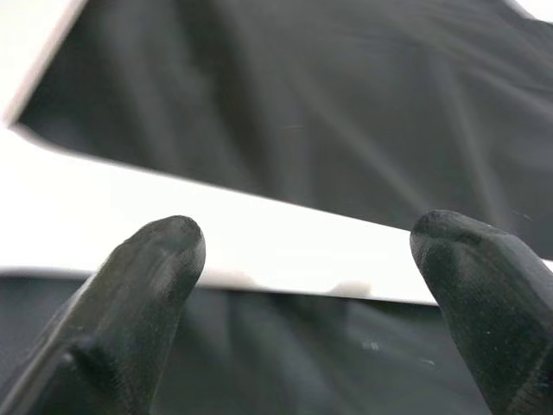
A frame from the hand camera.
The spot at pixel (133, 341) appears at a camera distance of 6 centimeters.
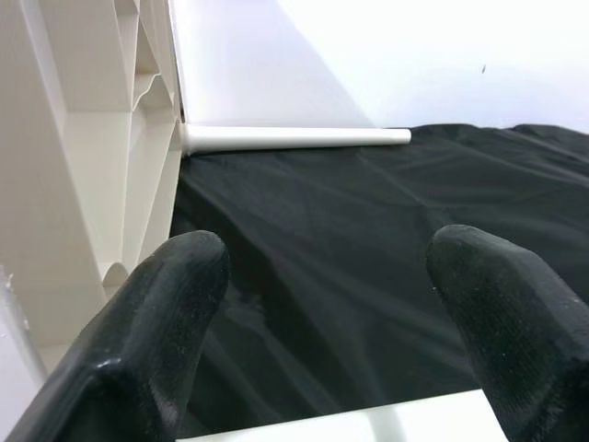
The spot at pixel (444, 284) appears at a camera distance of 9 centimeters.
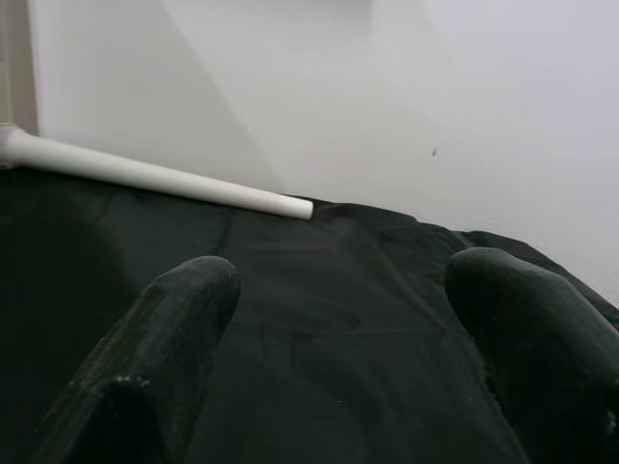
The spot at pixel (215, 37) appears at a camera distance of 48 centimeters.
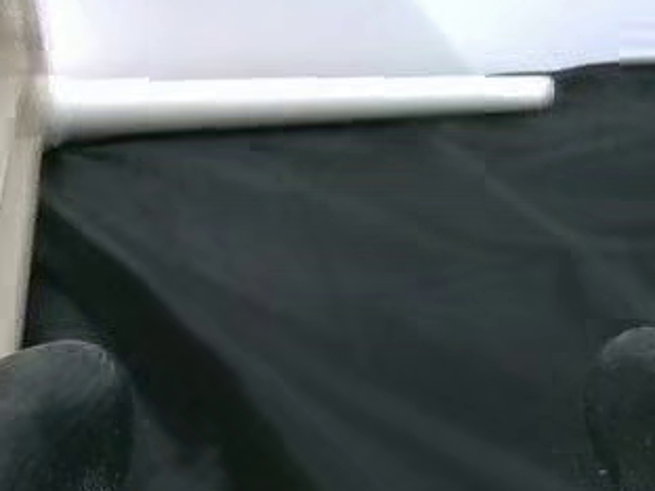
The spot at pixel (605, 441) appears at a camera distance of 10 centimeters.
